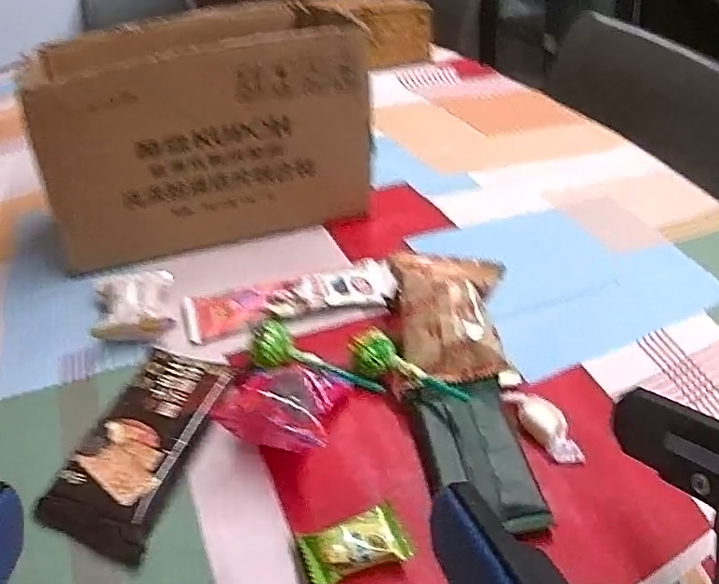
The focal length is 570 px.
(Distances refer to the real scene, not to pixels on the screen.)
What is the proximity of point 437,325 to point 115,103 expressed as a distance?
231mm

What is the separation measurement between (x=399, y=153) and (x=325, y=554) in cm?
41.3

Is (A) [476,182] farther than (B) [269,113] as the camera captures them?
Yes

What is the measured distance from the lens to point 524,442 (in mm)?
274

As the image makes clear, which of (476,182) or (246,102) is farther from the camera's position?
(476,182)

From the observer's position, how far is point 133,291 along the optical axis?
32.6 cm

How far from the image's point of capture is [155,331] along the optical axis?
1.050 feet

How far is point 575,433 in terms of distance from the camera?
0.916 ft

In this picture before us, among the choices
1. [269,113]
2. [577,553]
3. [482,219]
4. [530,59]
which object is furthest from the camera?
[530,59]

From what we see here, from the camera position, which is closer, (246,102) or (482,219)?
(246,102)

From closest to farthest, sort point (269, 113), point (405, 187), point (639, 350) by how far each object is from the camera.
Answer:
1. point (639, 350)
2. point (269, 113)
3. point (405, 187)

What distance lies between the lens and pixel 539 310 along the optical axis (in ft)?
1.181

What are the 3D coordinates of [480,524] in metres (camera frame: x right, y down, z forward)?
(0.024, 0.041, 0.097)

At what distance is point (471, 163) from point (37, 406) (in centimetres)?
42.8

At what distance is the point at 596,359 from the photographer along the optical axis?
1.066 feet

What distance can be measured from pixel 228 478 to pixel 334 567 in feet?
0.239

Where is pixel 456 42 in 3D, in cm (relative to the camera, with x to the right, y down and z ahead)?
(18.6, -43.0, 92.5)

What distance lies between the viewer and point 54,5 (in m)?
1.681

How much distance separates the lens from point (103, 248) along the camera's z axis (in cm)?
37.2

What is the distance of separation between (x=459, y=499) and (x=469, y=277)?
21.9 centimetres

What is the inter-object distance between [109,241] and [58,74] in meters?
0.170

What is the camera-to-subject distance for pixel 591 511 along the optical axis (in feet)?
0.794

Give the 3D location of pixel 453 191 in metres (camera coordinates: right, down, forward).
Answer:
(0.083, -0.086, 0.487)
